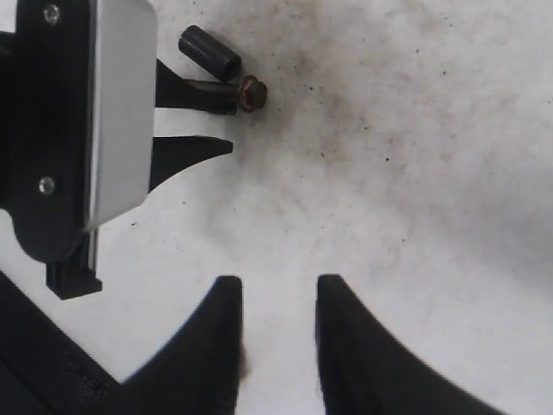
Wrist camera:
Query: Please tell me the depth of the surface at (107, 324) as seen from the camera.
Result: 14.4 inches
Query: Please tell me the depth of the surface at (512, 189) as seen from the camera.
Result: 8.8 inches
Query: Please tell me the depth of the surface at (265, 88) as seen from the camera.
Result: 10.3 inches
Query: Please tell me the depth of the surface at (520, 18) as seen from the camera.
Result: 8.1 inches
